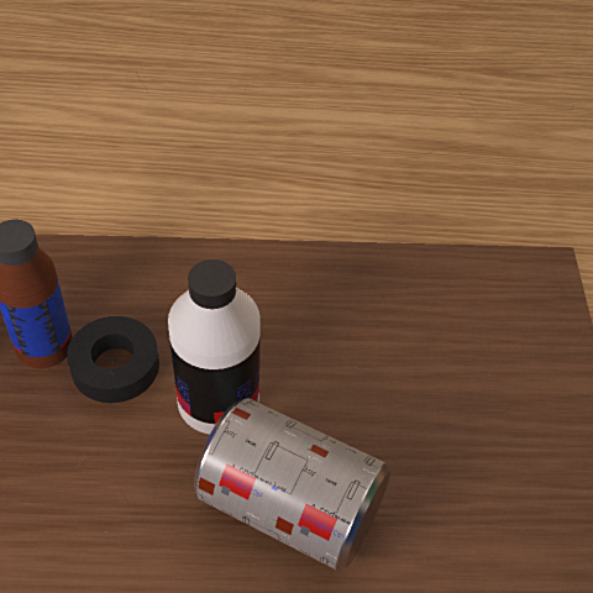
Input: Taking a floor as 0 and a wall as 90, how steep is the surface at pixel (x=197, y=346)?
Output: 59 degrees
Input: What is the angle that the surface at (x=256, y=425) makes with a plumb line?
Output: 79 degrees
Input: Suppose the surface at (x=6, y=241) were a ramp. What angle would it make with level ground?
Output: 0 degrees
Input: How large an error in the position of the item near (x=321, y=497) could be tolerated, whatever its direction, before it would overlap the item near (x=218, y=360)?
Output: 7 mm
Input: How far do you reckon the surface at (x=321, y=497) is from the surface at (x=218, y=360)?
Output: 109 mm
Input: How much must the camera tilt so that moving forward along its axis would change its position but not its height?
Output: 51 degrees
